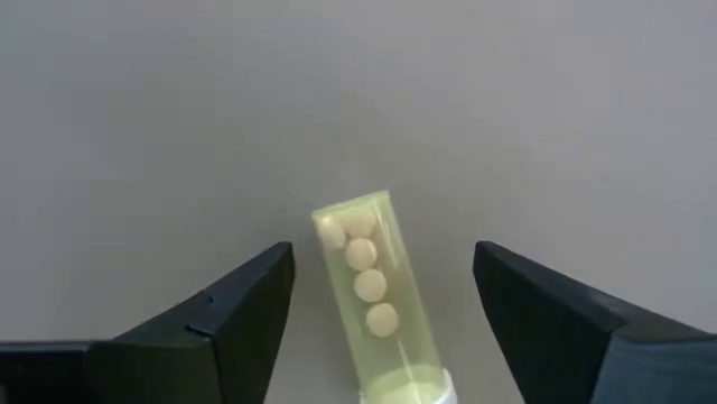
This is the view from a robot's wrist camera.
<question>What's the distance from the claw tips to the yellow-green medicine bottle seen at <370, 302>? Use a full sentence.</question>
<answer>The gap from the gripper tips to the yellow-green medicine bottle seen at <370, 302> is around 14 millimeters.</answer>
